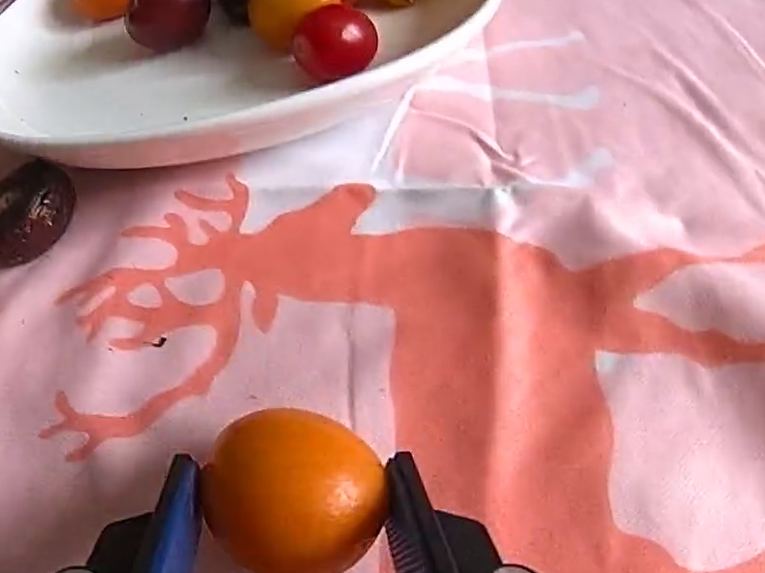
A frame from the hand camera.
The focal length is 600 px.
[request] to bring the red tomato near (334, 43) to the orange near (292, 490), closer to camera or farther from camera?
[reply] Closer
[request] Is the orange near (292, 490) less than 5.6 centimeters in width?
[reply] Yes
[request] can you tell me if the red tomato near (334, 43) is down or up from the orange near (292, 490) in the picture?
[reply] Up
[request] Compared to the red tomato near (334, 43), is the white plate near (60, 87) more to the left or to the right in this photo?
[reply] Left
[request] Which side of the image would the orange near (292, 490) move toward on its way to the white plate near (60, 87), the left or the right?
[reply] Left
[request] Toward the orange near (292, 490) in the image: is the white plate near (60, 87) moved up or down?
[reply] Down
